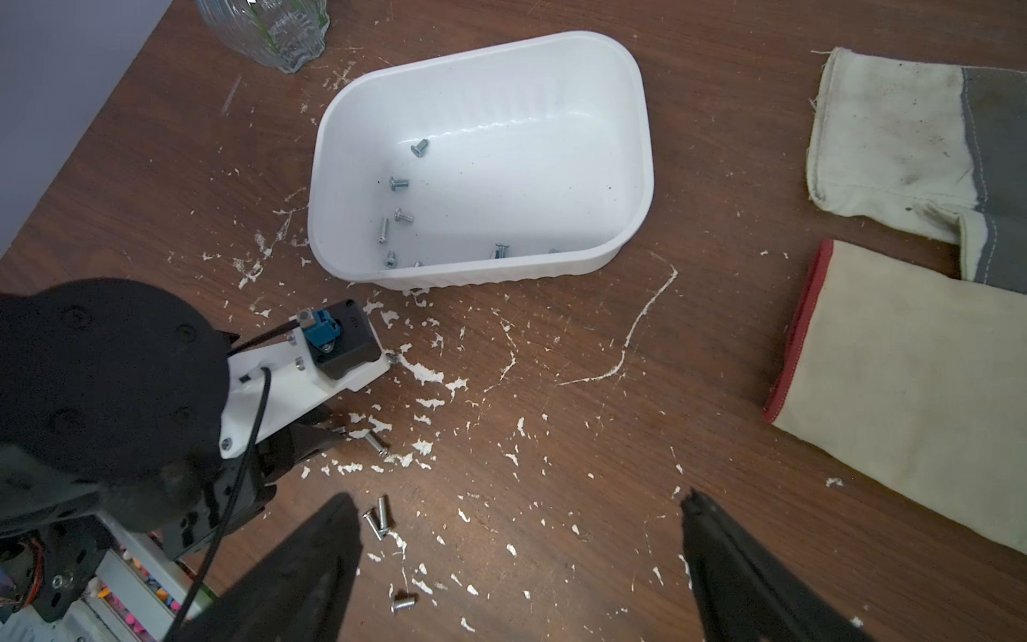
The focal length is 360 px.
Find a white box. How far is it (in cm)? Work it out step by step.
Location: (501, 274)
Opposite edges: (311, 177), (651, 146)
Size in the image = sqrt((651 - 311)^2 + (177 - 146)^2) = 341 px
Actual size ≈ 24.1 cm
Depth = focal length * actual size / size in the image = 360 * 24.1 / 341 = 25.4 cm
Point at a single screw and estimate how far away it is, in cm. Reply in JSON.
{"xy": [402, 603], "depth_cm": 25.7}
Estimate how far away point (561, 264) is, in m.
0.242
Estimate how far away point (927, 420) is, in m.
0.213
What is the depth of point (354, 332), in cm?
19.8
